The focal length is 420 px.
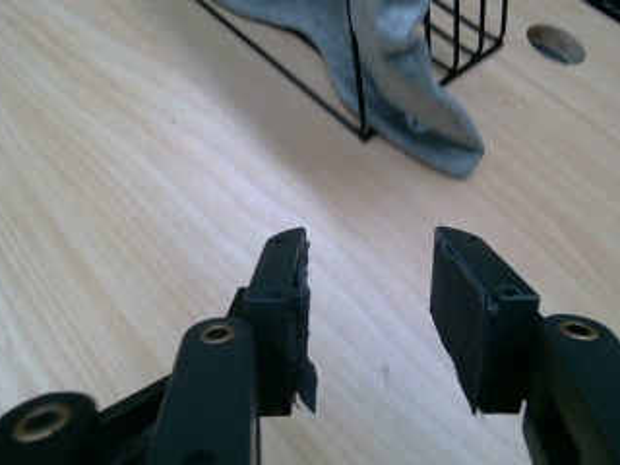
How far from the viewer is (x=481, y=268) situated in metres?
0.079

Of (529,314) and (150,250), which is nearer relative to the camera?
(529,314)

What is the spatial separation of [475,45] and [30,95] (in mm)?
288

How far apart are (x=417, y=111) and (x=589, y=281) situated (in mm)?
129

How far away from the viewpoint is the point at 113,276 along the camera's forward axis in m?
0.183

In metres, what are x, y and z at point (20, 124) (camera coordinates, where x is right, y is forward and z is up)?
(-0.143, 0.216, 0.053)

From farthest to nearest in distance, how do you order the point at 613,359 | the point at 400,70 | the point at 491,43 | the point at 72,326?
the point at 491,43 > the point at 400,70 > the point at 72,326 > the point at 613,359

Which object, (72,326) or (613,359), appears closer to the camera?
(613,359)

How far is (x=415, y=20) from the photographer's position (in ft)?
0.597

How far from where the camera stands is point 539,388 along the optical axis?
66 millimetres

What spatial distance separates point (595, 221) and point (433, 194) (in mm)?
100

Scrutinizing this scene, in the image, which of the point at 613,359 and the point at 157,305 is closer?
the point at 613,359

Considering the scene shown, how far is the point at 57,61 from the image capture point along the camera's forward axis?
0.790 feet

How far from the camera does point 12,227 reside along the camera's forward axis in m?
0.189

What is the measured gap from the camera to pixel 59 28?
0.832 feet

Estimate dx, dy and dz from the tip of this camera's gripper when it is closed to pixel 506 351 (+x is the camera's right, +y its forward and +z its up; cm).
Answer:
(1.9, -4.0, -1.4)

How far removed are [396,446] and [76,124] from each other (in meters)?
0.213

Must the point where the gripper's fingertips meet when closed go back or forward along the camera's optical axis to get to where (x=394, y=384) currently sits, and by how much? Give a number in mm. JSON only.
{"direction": "forward", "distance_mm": 62}

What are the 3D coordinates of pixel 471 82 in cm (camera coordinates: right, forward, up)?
(11.2, 28.4, 10.4)

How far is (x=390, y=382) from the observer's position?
17.3cm

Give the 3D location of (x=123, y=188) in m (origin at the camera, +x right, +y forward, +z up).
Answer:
(-0.088, 0.205, 0.021)

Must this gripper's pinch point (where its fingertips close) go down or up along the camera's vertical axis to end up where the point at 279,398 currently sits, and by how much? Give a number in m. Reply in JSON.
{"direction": "down", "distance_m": 0.023}

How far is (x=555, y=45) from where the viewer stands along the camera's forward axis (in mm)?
344

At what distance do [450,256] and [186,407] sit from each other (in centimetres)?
5.8

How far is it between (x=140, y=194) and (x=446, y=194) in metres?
0.158

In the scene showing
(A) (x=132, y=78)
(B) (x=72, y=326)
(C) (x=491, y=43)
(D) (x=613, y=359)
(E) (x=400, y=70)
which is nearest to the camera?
(D) (x=613, y=359)

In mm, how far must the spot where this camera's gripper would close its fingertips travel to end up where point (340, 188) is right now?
113
